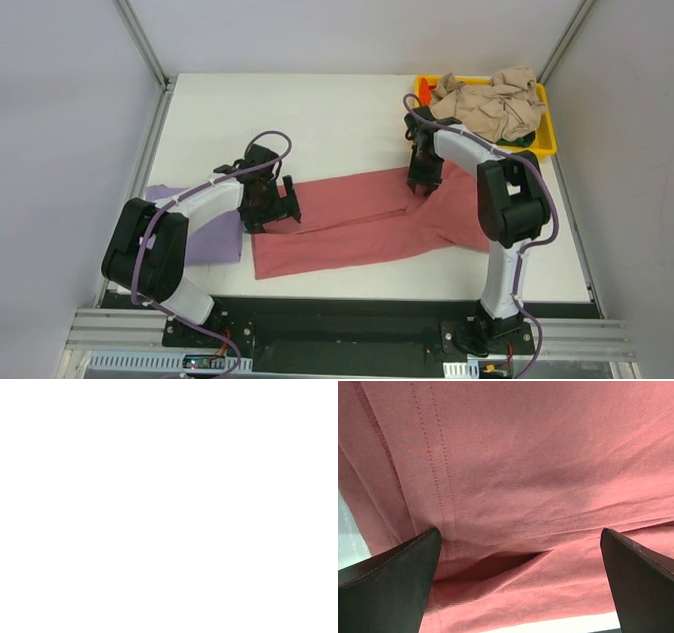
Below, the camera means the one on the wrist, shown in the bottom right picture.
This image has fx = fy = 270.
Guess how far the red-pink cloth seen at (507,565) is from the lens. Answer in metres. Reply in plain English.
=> Roughly 0.160 metres.
